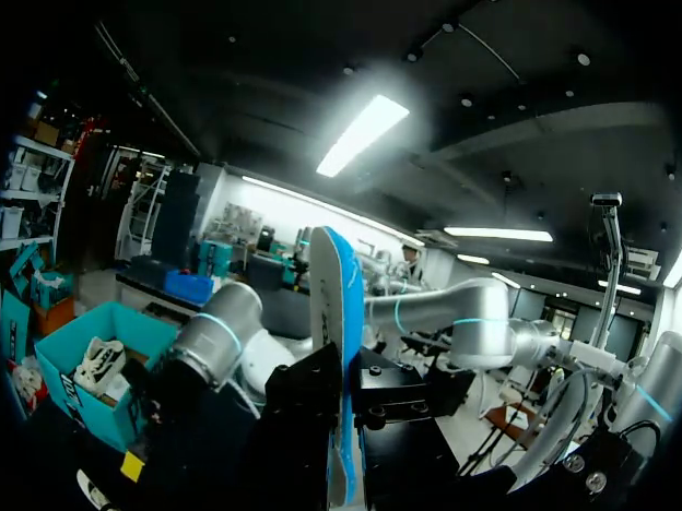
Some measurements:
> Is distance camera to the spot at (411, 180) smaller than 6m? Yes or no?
Yes
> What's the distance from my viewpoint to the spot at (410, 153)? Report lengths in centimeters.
Approx. 324.8cm
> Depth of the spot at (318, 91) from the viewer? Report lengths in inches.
Approx. 90.3in
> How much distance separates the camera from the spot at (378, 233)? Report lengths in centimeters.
Approx. 675.7cm
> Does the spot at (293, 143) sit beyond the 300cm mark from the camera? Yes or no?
Yes
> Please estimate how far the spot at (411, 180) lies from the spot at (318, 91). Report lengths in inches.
Approx. 105.5in
